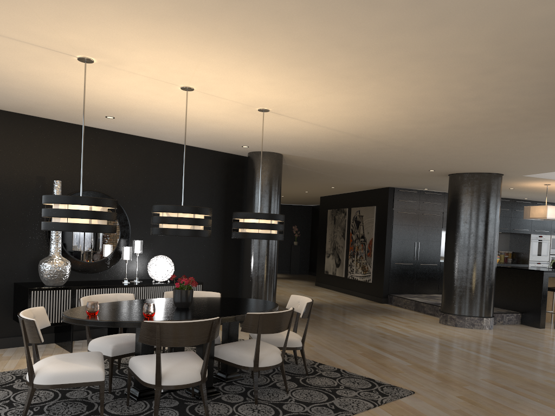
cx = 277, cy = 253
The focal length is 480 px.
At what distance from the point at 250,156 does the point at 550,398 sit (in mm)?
5023

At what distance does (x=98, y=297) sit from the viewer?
464cm

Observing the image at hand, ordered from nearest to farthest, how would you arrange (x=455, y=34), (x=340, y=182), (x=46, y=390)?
1. (x=455, y=34)
2. (x=46, y=390)
3. (x=340, y=182)

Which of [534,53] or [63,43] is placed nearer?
[534,53]

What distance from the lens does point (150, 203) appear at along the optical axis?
22.0 feet

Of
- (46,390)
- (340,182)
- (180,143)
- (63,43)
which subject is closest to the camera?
(63,43)

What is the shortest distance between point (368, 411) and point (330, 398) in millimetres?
379

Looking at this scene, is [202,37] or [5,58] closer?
[202,37]

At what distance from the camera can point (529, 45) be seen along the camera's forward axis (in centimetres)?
302

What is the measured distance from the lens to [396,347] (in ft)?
21.7

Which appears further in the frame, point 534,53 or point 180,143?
point 180,143

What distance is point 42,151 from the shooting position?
5.72 m

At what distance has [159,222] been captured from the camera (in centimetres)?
409

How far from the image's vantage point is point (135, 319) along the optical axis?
364 centimetres

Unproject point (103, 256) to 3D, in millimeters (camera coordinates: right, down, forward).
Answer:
(-2287, 35, 6280)

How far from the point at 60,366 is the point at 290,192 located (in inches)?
419

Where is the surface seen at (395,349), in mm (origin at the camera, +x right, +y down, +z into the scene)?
(1615, 1300, 6526)

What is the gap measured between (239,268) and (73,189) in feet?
9.44

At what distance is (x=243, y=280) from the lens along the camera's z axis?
24.6 ft

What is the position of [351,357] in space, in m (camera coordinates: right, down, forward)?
(0.92, 1.29, 5.93)

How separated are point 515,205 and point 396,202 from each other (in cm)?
362

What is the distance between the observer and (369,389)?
4.64m

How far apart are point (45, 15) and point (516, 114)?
4052mm
